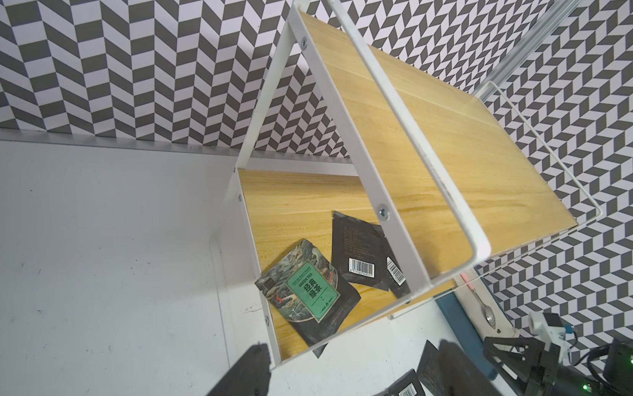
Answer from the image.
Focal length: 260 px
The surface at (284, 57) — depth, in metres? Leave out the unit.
0.215

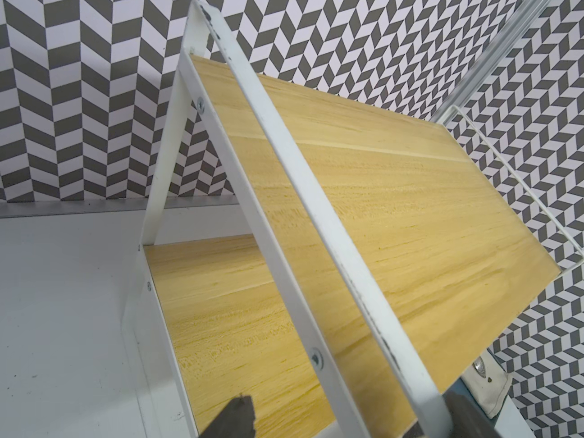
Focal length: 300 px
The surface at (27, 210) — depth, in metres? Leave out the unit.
0.424

